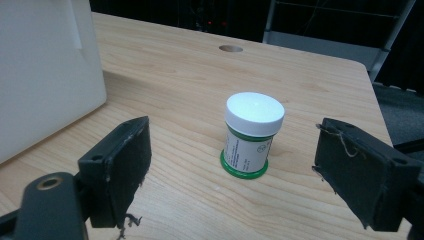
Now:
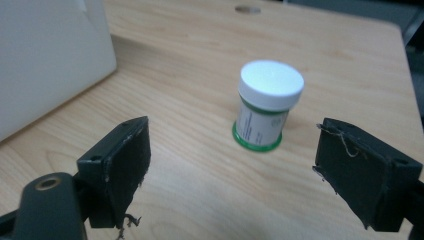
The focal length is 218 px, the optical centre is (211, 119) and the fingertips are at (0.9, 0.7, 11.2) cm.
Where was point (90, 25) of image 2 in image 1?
[84, 61]
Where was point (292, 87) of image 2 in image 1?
[274, 115]
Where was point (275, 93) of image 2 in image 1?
[260, 120]
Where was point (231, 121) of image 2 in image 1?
[219, 150]
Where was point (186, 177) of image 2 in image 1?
[176, 206]
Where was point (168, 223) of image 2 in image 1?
out of view
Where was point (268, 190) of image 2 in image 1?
[257, 216]
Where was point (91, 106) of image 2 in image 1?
[79, 138]
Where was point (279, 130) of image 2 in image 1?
[265, 156]
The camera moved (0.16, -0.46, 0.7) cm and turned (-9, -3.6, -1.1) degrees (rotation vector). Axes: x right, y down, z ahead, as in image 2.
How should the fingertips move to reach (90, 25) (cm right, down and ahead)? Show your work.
Match in image 1: (84, 61)
Lens distortion: small
Corrected for the turn = (84, 61) rotated by (9, 3.6, 1.1) degrees = (97, 23)
Disparity in x = 97 - 90 = 7 px, too small to triangulate
Depth: about 17.7 cm
Right of the camera = (x - centre x) * depth / focal length = (90 - 211) * 17.7 / 218 = -9.8 cm
Down from the camera = (y - centre y) * depth / focal length = (25 - 119) * 17.7 / 218 = -7.6 cm
Offset = (right, down, depth) - fingertips = (-9.8, -7.6, 17.7) - (0.9, 0.7, 11.2) = (-10.7, -8.3, 6.5) cm
Between the fingers? no
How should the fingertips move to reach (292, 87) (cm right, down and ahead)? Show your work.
Match in image 1: (274, 115)
Lens distortion: small
Corrected for the turn = (274, 115) rotated by (9, 3.6, 1.1) degrees = (291, 81)
Disparity in y = 81 - 87 = -6 px, too small to triangulate
Depth: about 13.2 cm
Right of the camera = (x - centre x) * depth / focal length = (292 - 211) * 13.2 / 218 = 4.9 cm
Down from the camera = (y - centre y) * depth / focal length = (87 - 119) * 13.2 / 218 = -1.9 cm
Offset = (right, down, depth) - fingertips = (4.9, -1.9, 13.2) - (0.9, 0.7, 11.2) = (4.0, -2.6, 2.0) cm
Between the fingers? no
